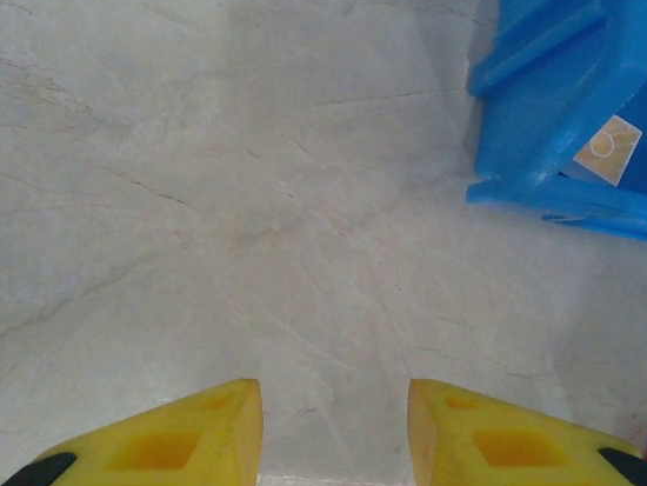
**Question:** In terms of distance from the camera, by what margin does the surface at (x=14, y=419) exceed the surface at (x=593, y=66)? Measure in mm. Roughly is fine. Number only.
**Answer:** 67

**Question:** Tell me how far it is between the surface at (x=593, y=66) and the surface at (x=14, y=419). Measure in mm. Roughly is fine. Number only.
**Answer:** 271

**Question:** Can you estimate how far the surface at (x=102, y=197) is from the surface at (x=401, y=4)? Measure in mm. Roughly is fine. Number only.
**Answer:** 176

**Question:** For this image, determine the depth of the surface at (x=192, y=94). Measure in mm. Roughly is fine. Number only.
**Answer:** 218

**Question:** What depth would a depth sensor at the camera report for the surface at (x=328, y=44)? Measure in mm. Roughly is fine. Number only.
**Answer:** 227

**Question:** i need the depth for the surface at (x=401, y=4)
Measure in mm. Roughly is fine. Number only.
**Answer:** 233

**Question:** the depth at the surface at (x=102, y=197)? Measure in mm. Roughly is fine. Number only.
**Answer:** 213

**Question:** Depth of the surface at (x=614, y=453) from the viewer? Measure in mm. Roughly is fine. Number only.
**Answer:** 62

